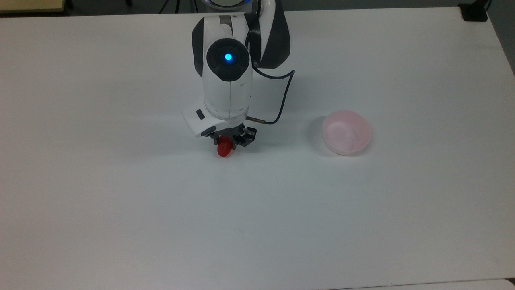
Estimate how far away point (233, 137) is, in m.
0.81
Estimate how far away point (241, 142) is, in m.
0.84
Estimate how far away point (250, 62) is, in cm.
57.6
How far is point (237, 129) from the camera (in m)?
0.75
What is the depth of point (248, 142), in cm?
82.0
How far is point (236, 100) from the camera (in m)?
0.61
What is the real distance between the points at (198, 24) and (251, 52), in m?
0.11
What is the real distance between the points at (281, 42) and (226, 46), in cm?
11.8
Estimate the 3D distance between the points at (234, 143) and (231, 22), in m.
0.30
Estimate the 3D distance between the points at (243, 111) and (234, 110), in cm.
2.7
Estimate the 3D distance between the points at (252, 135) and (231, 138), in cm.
4.9
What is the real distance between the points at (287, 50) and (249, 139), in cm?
23.0
